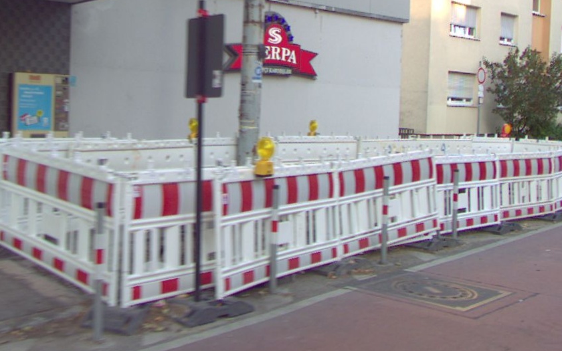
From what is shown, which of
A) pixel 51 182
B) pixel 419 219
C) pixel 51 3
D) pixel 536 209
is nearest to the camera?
pixel 51 182

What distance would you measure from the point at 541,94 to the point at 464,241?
2216cm

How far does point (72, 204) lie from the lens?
537 cm

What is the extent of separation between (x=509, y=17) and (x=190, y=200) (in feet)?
98.0

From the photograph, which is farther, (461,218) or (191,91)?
(191,91)

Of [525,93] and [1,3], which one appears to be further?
[525,93]

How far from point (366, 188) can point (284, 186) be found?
1.71m

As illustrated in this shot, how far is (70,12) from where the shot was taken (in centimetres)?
986

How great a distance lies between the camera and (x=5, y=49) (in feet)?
30.0

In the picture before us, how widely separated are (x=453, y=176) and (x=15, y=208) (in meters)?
5.76

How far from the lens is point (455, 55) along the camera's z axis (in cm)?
2872

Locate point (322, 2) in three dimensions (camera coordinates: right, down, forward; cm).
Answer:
(81, -346, 1403)

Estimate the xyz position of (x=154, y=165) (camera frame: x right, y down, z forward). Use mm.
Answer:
(-1559, -107, 8129)

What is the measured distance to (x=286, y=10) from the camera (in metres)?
13.5

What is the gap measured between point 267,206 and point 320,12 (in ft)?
29.5

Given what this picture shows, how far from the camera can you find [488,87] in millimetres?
30941

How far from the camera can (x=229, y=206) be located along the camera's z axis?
17.8 ft

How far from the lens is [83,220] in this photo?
708 centimetres

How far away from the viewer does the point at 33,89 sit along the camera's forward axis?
9.23 meters

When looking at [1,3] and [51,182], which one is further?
[1,3]

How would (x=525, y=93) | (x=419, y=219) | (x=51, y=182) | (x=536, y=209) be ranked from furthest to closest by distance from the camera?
(x=525, y=93), (x=536, y=209), (x=419, y=219), (x=51, y=182)

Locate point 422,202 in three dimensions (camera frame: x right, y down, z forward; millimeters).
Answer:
(1650, 298, 8676)

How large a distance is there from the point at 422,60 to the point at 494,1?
17.8 ft
